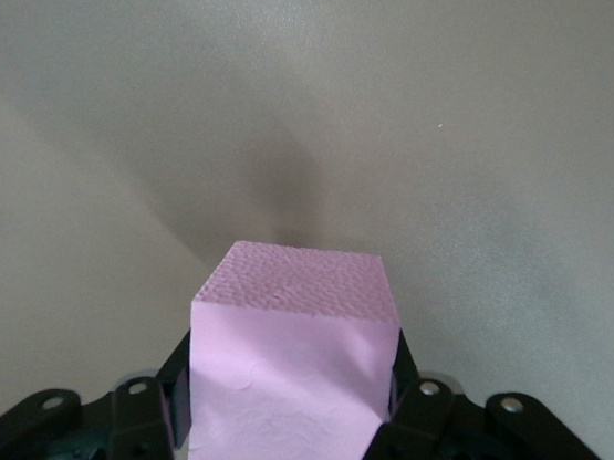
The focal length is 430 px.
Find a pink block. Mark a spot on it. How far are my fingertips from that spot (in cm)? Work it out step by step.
Where the fingertips would meet: pixel (295, 361), depth ≈ 16.4 cm
Pink block: pixel (294, 326), depth ≈ 12.3 cm
Forward = object depth − fingertip depth = 12.3 − 16.4 = -4.1 cm
Right of the fingertips ≈ 0.2 cm
Down from the fingertips ≈ -2.6 cm
Straight-line distance = √(forward² + right² + down²) = √((-4.1)² + 0.2² + (-2.6)²) = 4.9 cm
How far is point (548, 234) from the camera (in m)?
0.235
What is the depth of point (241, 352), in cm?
12.4
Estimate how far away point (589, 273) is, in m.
0.240
